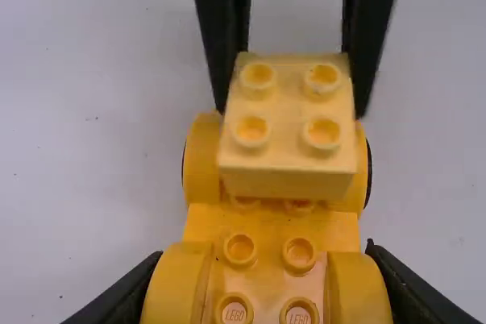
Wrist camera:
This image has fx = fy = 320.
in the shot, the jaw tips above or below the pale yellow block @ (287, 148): below
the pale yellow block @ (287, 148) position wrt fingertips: right 5 mm, up 41 mm, back 4 mm
